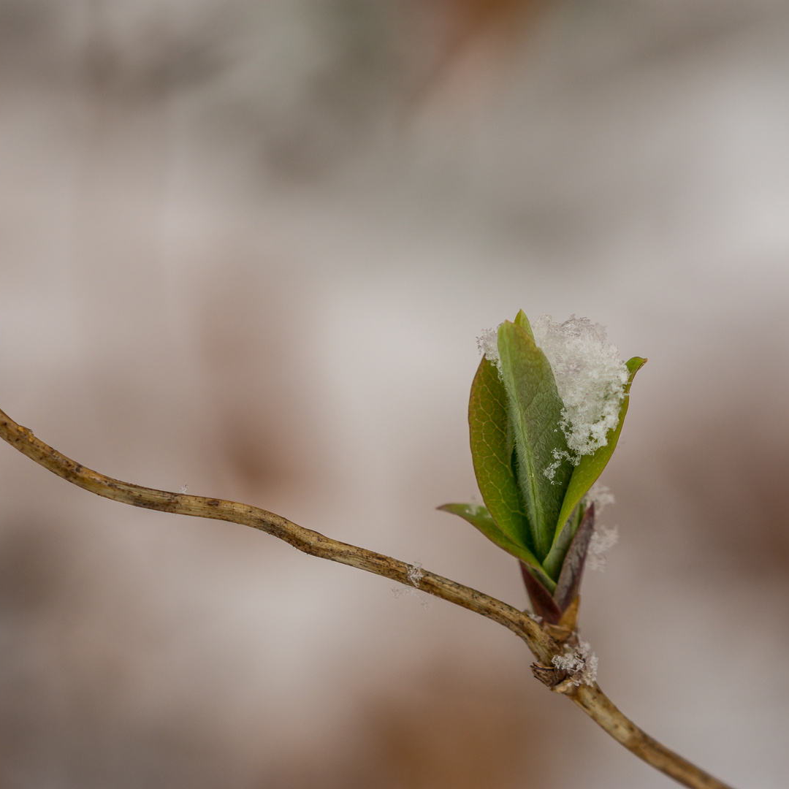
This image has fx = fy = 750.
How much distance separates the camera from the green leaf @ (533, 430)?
43 millimeters.
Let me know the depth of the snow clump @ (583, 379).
43 millimeters.
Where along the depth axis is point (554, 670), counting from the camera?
42 millimeters.
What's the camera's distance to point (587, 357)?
43 millimeters.
